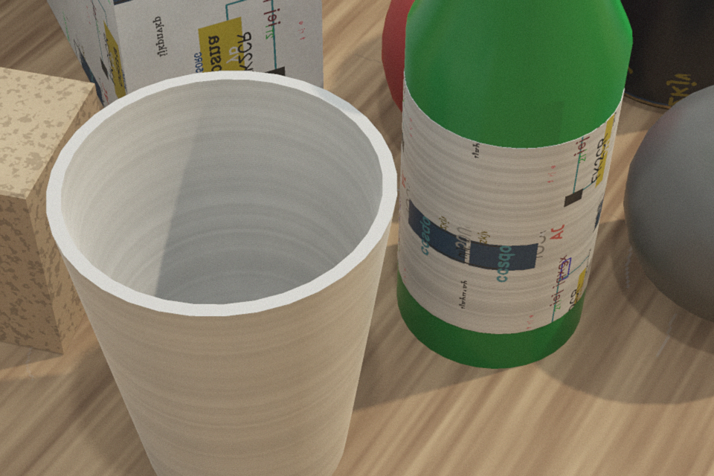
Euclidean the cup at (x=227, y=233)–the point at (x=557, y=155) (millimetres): 85
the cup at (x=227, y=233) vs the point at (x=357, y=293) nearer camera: point at (x=357, y=293)
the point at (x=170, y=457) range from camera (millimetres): 318
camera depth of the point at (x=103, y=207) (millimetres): 309
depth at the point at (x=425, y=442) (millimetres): 351
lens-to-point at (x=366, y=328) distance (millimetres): 304
